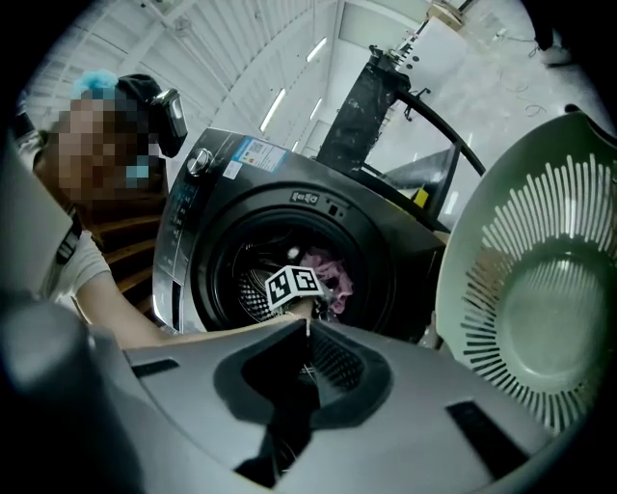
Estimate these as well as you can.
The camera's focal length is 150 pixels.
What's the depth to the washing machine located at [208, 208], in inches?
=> It's roughly 10.5 inches from the lens.
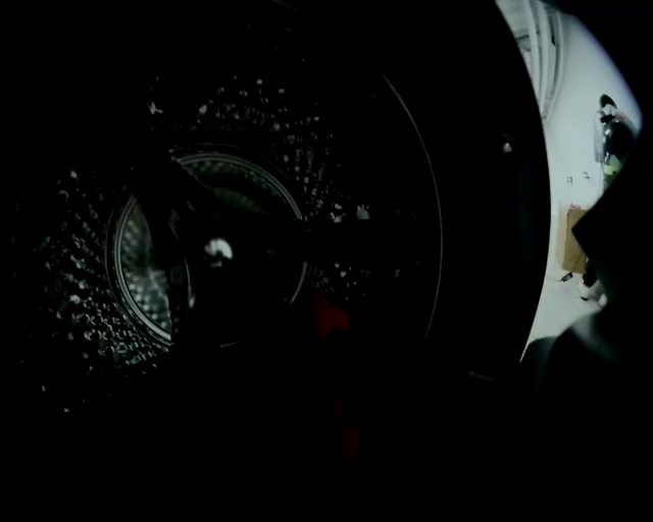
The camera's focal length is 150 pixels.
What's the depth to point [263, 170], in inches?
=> It's roughly 14.3 inches from the lens.
